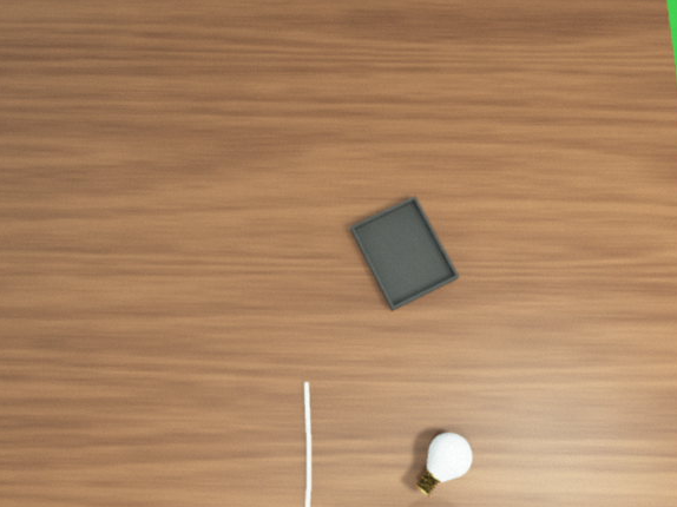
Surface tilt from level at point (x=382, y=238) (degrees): 0
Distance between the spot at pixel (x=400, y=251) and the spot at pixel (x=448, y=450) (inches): 6
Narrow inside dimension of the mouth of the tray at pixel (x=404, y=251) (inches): 2
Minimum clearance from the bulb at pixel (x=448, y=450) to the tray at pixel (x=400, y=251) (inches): 4
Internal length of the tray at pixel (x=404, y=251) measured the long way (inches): 3
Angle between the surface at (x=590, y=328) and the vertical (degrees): 90
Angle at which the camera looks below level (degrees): 76
